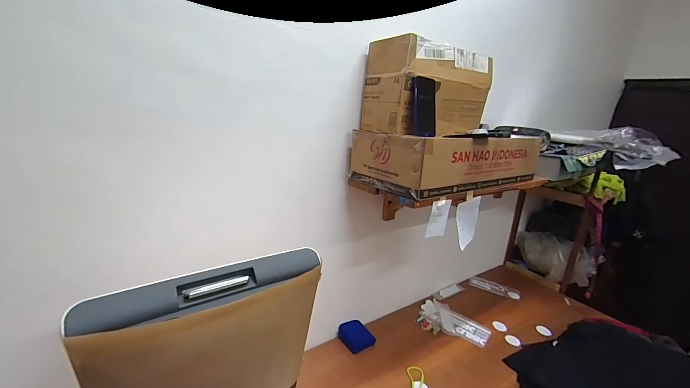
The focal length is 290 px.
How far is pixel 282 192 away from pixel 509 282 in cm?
152.2

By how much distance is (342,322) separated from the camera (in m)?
1.163

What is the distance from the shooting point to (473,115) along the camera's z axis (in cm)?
92.6

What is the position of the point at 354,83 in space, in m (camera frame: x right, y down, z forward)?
(0.030, -0.338, 0.894)

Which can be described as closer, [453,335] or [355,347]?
[355,347]

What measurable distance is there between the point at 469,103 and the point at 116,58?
0.906 m

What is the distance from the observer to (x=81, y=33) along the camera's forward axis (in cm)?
56.6

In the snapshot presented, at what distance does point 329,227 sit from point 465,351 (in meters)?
0.707

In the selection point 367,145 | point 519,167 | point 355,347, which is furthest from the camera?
point 355,347

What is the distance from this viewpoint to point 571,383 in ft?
3.423

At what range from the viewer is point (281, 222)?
95.5 centimetres

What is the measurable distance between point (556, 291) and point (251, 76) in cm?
179.6

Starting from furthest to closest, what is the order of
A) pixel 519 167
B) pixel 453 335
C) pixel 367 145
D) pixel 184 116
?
pixel 453 335 > pixel 519 167 > pixel 367 145 > pixel 184 116

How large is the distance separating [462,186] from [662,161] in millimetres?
851

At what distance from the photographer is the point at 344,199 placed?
3.295ft

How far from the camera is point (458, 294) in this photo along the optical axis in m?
1.521

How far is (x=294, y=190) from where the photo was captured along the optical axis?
0.939 metres

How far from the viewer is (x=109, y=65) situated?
60.9 centimetres

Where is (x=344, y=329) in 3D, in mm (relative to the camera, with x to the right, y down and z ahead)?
(-1, 525, 1138)

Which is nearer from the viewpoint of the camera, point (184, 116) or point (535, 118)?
point (184, 116)

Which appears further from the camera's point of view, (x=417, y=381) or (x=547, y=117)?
(x=547, y=117)

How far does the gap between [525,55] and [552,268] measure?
108.1 cm

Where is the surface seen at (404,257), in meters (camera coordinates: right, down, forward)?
(0.262, 0.282, 1.302)
